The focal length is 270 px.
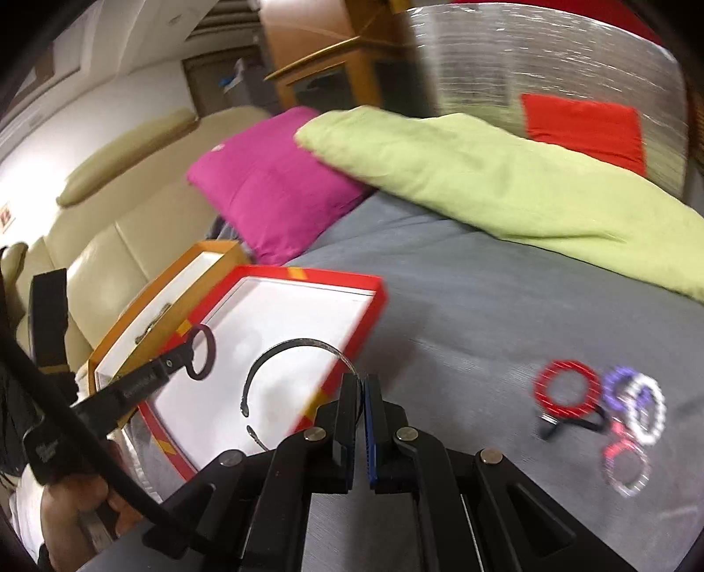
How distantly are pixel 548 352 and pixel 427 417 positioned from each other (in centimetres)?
13.1

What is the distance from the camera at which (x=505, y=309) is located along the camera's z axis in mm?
254

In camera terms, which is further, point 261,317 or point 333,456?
point 261,317

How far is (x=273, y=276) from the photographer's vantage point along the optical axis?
372 mm

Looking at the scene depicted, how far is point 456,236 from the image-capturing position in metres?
0.36

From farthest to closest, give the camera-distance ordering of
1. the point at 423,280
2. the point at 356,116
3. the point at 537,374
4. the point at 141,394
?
the point at 356,116 → the point at 423,280 → the point at 537,374 → the point at 141,394

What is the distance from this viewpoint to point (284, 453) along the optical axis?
0.211 ft

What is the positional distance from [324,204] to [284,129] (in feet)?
0.77

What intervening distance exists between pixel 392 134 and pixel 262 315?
33.2cm

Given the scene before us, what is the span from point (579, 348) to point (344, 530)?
25.8 centimetres

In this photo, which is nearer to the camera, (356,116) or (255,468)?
(255,468)

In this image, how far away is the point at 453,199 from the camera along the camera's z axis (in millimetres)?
342

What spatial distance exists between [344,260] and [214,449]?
291mm

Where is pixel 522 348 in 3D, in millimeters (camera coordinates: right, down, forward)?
(155, 35, 217)

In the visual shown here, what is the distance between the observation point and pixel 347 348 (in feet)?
0.75

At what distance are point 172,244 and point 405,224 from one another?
0.50 m

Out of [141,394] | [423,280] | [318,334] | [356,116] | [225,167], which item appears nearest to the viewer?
[141,394]

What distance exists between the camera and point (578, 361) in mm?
186

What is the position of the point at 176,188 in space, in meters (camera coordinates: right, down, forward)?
(-0.453, -0.307, 0.519)

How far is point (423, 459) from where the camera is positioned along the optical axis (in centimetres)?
6.3

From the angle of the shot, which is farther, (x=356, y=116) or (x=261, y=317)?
(x=356, y=116)

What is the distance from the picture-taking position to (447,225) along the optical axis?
0.38 metres

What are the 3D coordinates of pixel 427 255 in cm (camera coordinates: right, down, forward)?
(9.3, -7.3, 34.6)
